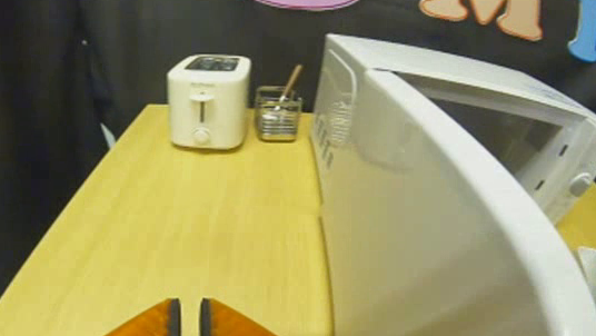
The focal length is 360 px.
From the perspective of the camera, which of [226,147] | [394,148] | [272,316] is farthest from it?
[226,147]

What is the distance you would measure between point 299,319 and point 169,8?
0.69 meters

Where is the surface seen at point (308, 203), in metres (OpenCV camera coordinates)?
(0.016, 0.056, 0.508)

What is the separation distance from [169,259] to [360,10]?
637mm

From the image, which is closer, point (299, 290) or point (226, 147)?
point (299, 290)

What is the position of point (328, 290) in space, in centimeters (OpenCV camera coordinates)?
(4.0, 15.0, 37.0)

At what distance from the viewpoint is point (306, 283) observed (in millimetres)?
376

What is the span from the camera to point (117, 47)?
2.151 ft

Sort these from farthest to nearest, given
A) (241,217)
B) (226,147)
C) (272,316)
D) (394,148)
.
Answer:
(226,147), (241,217), (272,316), (394,148)

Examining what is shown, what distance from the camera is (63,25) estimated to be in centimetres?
55.5

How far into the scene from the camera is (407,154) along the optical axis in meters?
0.23

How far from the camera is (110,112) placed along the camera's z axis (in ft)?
2.49

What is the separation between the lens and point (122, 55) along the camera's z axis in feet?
2.21

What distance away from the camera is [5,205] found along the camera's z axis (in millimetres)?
477

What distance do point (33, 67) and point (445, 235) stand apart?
0.70 meters

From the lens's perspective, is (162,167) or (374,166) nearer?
(374,166)

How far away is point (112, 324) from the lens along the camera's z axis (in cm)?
27.4

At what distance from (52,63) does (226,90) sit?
38.5cm

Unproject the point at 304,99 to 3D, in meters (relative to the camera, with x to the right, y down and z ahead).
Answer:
(0.019, -0.170, 0.778)

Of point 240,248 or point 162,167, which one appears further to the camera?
point 162,167

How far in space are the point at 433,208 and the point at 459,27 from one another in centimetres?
68.6

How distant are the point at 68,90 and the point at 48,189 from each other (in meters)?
0.25

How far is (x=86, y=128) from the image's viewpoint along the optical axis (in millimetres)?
722
